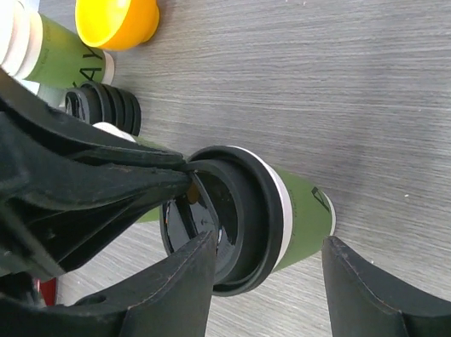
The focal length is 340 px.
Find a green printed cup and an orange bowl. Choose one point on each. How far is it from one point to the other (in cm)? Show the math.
Green printed cup: at (57, 60), depth ≈ 39.1 cm
Orange bowl: at (137, 14), depth ≈ 36.5 cm
Offset in the image plane ≈ 11.3 cm
Depth offset = 39.1 - 36.5 = 2.6 cm
Straight-line distance = √(offset in the image plane² + depth offset²) = √(11.3² + 2.6²) = 11.6 cm
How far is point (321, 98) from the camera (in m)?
0.290
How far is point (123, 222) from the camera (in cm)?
17.0
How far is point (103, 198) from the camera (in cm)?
12.3
